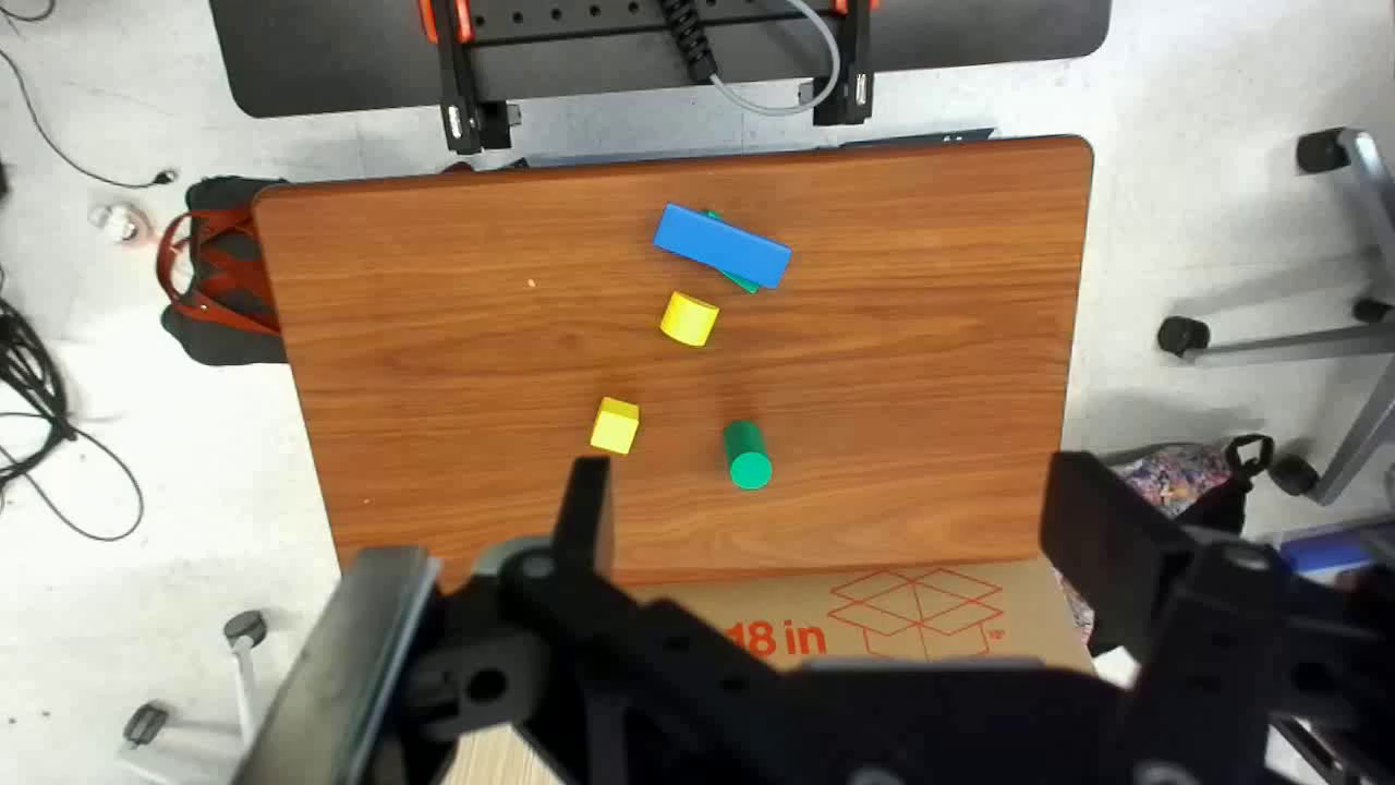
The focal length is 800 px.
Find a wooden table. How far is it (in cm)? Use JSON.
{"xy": [893, 360], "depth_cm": 60.2}
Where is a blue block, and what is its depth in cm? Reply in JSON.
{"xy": [722, 245], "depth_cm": 52.1}
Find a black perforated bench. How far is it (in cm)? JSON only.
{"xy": [349, 67], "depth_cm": 55.7}
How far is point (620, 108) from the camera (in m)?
1.278
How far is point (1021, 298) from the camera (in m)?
0.582
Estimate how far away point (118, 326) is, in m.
1.326
